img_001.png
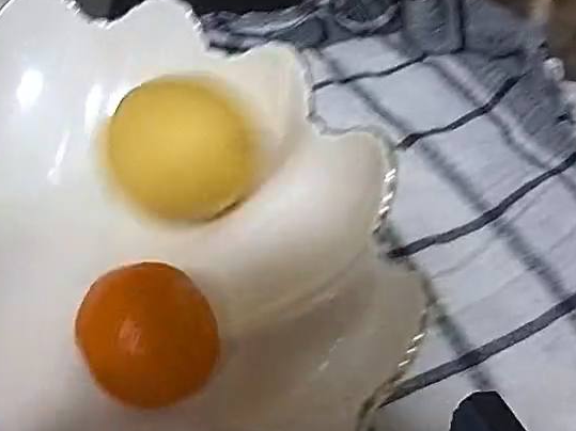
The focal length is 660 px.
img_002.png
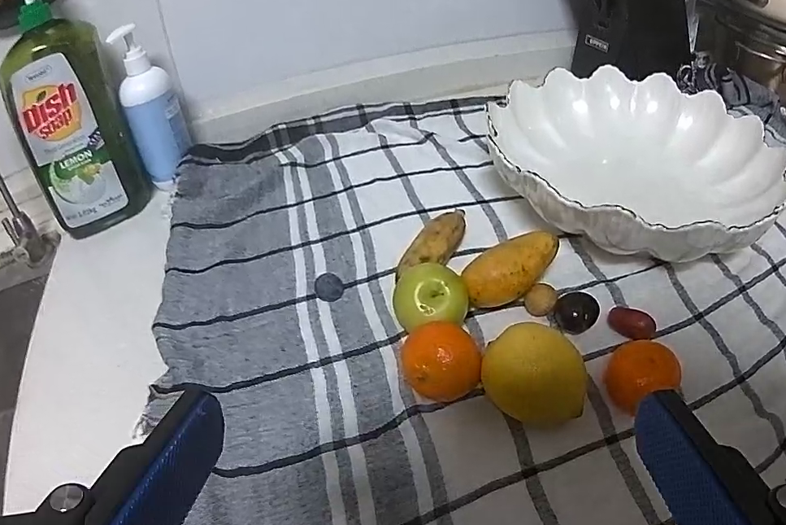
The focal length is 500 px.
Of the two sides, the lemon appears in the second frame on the right.
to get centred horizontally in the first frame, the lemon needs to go right.
